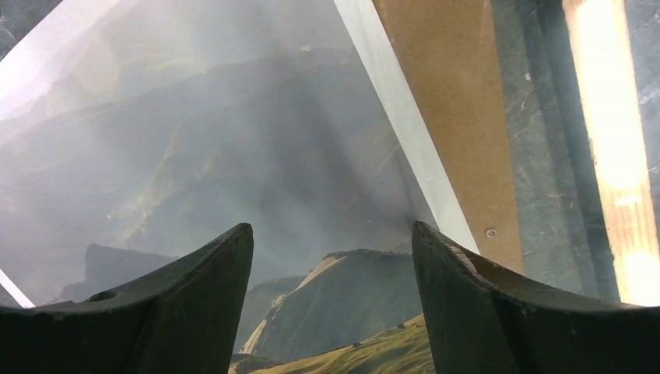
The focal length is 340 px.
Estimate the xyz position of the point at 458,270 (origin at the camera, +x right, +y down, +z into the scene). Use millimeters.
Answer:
(34, 23, 94)

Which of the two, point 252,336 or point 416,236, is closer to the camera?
point 416,236

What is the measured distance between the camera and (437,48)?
124 millimetres

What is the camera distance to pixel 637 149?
0.407 ft

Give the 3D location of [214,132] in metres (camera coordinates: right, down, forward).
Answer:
(-0.056, -0.026, 0.156)

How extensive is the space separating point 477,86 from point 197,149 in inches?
4.98

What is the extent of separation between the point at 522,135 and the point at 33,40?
0.716ft

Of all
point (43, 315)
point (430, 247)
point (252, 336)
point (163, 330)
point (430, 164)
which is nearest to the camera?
point (43, 315)

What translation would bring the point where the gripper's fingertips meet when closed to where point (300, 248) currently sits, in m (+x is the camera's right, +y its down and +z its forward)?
(-0.016, 0.012, 0.024)

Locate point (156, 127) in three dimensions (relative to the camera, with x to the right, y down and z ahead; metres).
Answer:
(-0.086, -0.029, 0.160)

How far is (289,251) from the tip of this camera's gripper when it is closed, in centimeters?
3.7

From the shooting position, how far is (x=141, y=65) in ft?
0.49

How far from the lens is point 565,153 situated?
0.424 ft

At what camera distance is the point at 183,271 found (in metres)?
0.09

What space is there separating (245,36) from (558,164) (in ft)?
0.44

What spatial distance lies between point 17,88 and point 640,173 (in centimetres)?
28.1

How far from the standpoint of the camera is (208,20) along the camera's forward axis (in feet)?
0.44

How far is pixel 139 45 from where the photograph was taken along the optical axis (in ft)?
0.47

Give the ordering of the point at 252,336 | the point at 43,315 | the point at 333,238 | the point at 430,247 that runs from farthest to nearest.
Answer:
the point at 252,336 → the point at 333,238 → the point at 430,247 → the point at 43,315

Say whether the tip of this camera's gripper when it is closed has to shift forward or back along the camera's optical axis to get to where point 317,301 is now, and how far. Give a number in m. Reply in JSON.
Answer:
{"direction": "forward", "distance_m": 0.036}

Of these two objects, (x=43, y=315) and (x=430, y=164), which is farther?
(x=430, y=164)

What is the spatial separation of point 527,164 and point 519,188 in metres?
0.01

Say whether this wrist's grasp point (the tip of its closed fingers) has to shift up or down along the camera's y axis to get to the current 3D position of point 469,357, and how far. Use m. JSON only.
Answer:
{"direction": "down", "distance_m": 0.025}

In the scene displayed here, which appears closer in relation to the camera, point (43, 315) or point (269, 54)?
point (43, 315)

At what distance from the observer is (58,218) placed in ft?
0.65

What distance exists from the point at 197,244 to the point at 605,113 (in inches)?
7.70

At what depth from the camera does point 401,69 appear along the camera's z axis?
12.9cm
